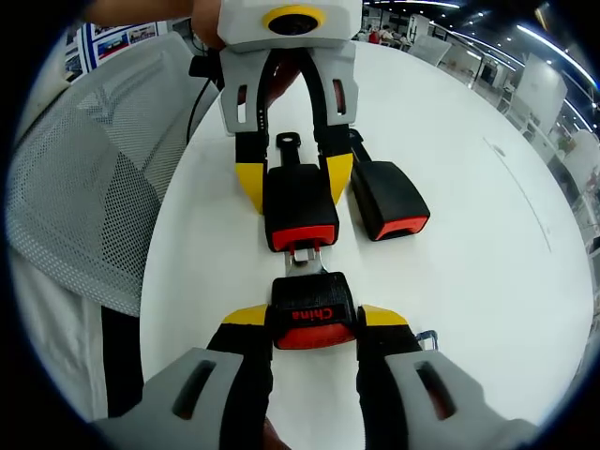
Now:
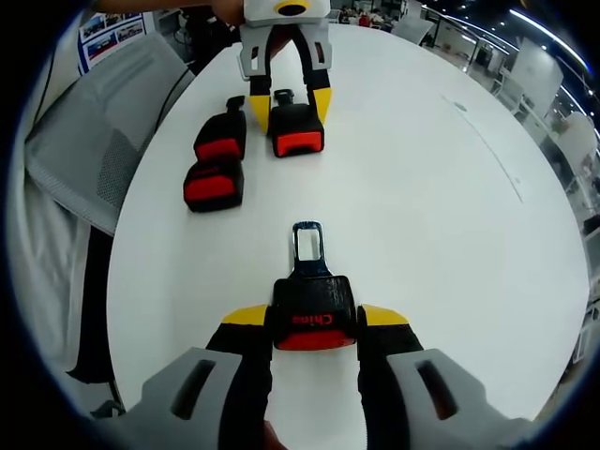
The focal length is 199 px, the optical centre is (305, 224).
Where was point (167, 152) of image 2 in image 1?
[201, 198]
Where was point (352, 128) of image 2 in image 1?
[430, 188]
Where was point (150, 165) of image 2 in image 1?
[177, 215]
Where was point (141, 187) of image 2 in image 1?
[168, 249]
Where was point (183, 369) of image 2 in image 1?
on the gripper
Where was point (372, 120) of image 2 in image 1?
[442, 175]
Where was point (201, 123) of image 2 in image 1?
hidden
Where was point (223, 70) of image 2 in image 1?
hidden
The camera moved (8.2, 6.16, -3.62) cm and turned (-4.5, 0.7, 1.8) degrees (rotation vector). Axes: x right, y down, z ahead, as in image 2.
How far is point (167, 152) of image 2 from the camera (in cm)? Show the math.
Same point in image 1: (201, 198)
Lens distortion: too large to triangulate
Depth ≈ 21.1 cm
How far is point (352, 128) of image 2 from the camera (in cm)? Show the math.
Same point in image 1: (430, 188)
Lens distortion: too large to triangulate
Depth ≈ 23.4 cm
